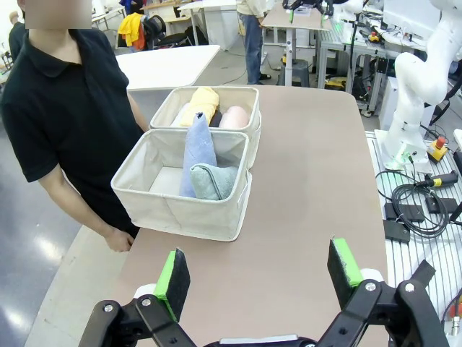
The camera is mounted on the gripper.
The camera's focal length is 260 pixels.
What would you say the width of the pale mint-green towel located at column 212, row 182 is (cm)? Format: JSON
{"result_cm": 6.6}
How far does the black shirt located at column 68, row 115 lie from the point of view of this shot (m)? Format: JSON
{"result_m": 0.530}
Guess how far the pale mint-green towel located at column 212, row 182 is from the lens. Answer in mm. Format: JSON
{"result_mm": 486}
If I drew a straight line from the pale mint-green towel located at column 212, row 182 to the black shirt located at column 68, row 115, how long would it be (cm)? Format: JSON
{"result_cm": 39.0}
